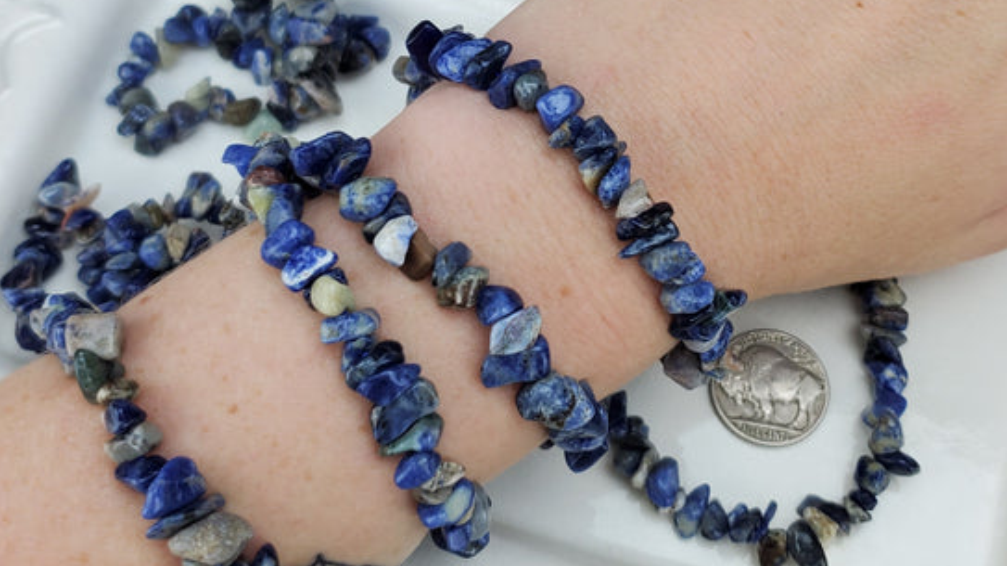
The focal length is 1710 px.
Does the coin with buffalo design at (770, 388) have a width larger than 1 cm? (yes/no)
yes
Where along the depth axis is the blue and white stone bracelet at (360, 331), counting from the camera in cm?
24.3
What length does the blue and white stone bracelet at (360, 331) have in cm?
6.7
